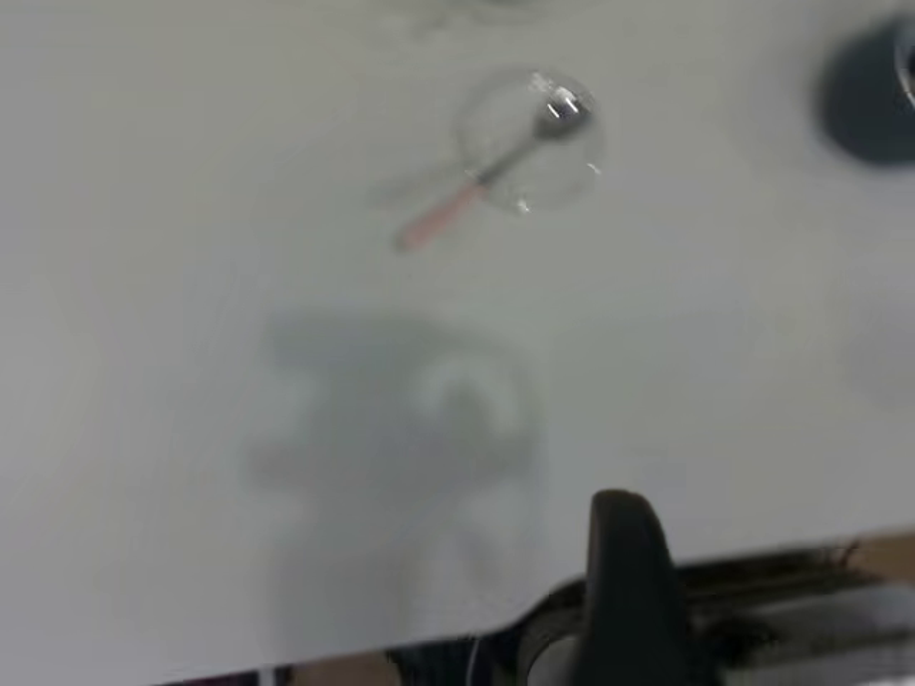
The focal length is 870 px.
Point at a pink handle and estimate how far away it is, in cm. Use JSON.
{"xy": [431, 225], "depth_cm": 53.6}
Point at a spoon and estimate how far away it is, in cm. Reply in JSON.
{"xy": [564, 115], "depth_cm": 53.8}
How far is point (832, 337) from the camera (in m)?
0.549
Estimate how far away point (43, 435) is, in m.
0.522
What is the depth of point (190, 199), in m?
0.527
